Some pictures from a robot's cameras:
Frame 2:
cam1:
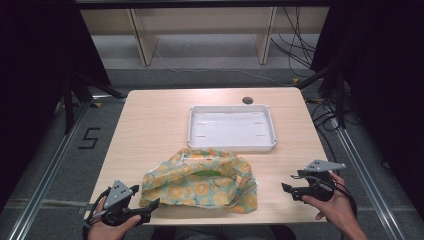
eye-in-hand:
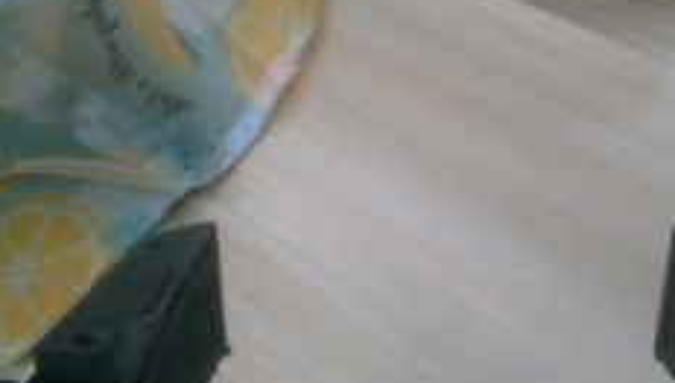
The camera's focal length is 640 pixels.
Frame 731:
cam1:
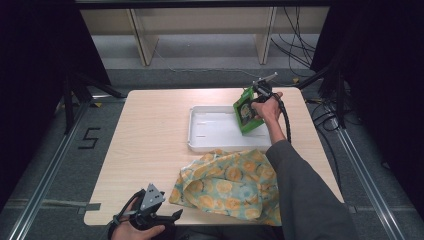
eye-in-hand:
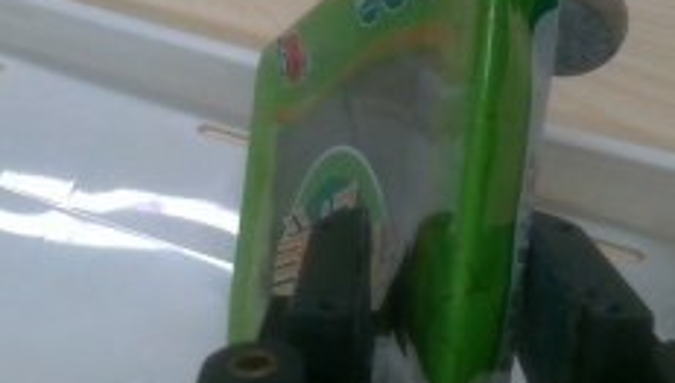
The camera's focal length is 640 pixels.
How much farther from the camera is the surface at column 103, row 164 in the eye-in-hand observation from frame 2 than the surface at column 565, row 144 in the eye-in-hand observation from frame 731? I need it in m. 0.029
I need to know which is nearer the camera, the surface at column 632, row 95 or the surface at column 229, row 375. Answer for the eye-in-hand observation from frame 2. surface at column 229, row 375
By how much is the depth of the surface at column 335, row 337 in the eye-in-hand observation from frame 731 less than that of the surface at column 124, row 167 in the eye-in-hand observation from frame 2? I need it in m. 0.125
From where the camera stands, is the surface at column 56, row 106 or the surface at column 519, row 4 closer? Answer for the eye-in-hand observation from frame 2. surface at column 56, row 106
